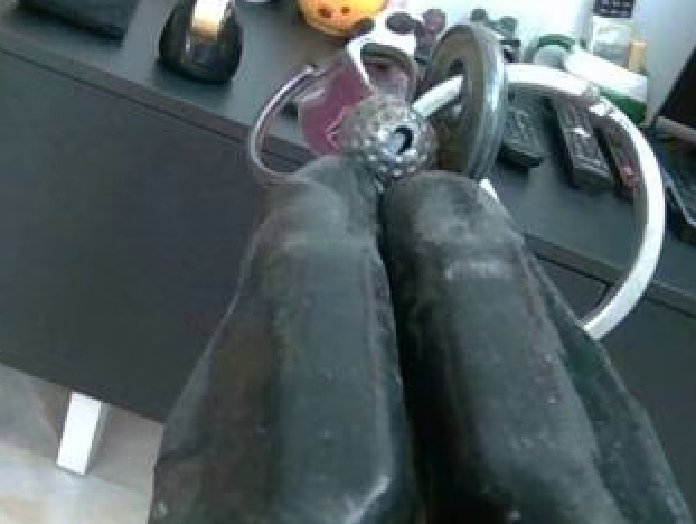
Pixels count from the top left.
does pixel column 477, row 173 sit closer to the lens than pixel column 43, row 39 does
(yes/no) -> Yes
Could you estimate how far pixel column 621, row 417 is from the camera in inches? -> 2.5 inches
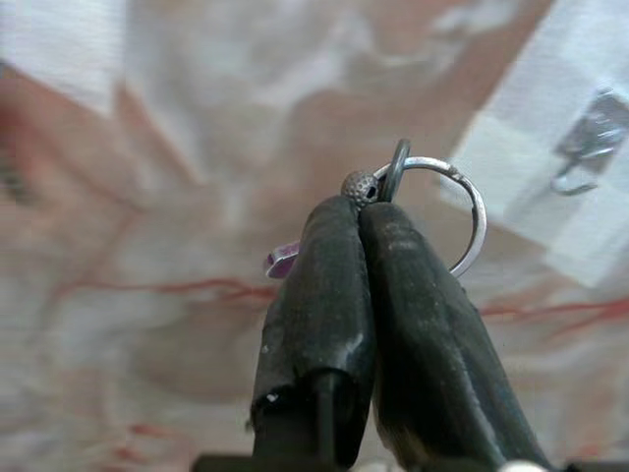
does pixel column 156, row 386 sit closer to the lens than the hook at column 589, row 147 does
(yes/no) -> No
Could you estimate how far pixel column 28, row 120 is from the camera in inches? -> 4.8 inches
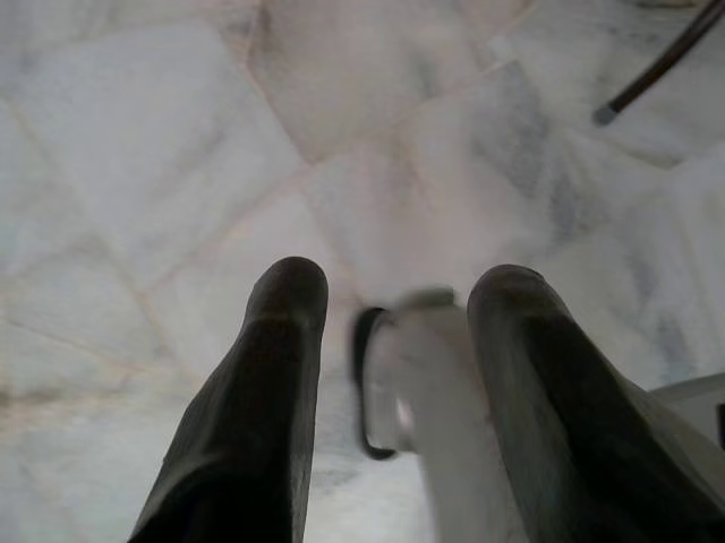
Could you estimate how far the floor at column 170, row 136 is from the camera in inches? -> 24.8 inches
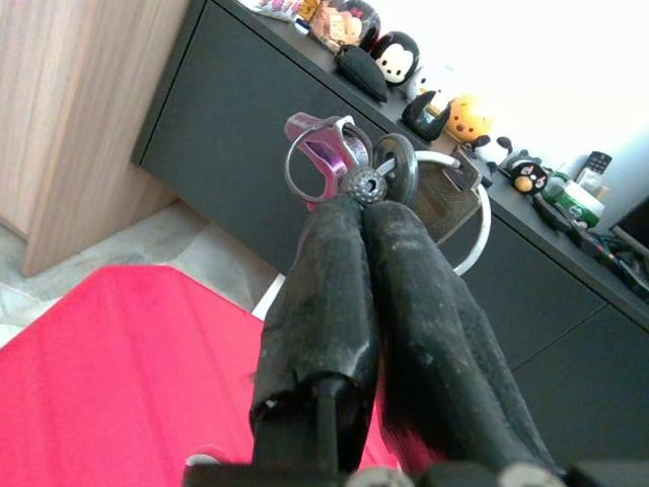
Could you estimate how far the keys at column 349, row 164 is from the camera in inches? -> 4.3 inches
